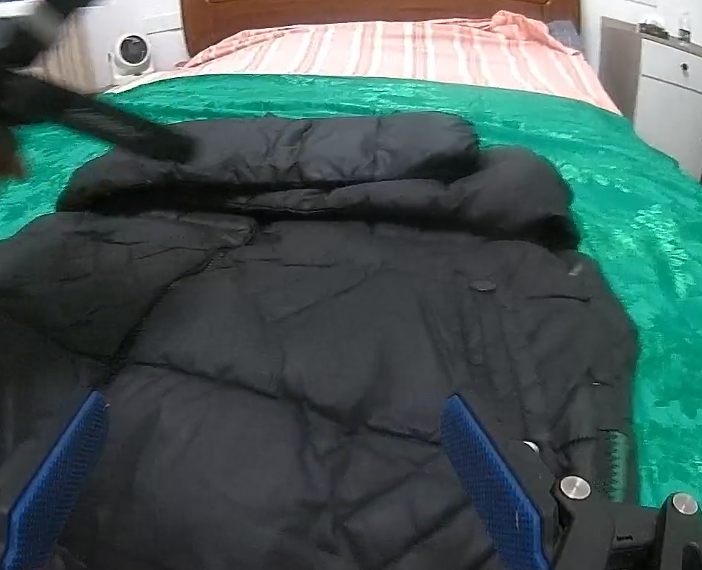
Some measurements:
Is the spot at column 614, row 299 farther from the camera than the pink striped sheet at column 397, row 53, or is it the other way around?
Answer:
the pink striped sheet at column 397, row 53
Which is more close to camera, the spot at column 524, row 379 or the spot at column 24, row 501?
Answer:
the spot at column 24, row 501
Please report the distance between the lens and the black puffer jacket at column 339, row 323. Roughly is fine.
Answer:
approximately 22cm
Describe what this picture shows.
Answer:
A black padded jacket lies partly folded on a bed with a shiny green cover, with blue gripper fingers in the foreground and a white cabinet off to the right.
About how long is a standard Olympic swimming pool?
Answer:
50 metres
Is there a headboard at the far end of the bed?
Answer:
Yes, there is a brown headboard at the far end of the bed.
